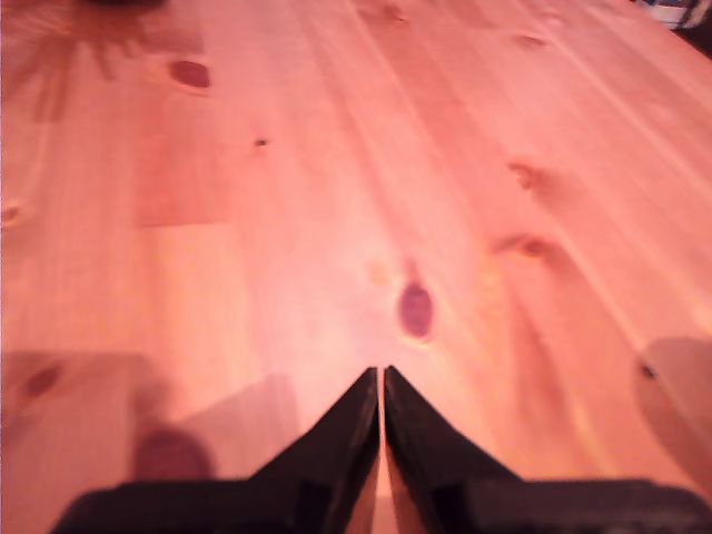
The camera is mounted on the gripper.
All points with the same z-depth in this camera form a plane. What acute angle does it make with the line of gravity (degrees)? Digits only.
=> 47
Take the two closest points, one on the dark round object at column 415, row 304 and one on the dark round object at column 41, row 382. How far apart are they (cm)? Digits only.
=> 15
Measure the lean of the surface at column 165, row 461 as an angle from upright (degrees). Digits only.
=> 90
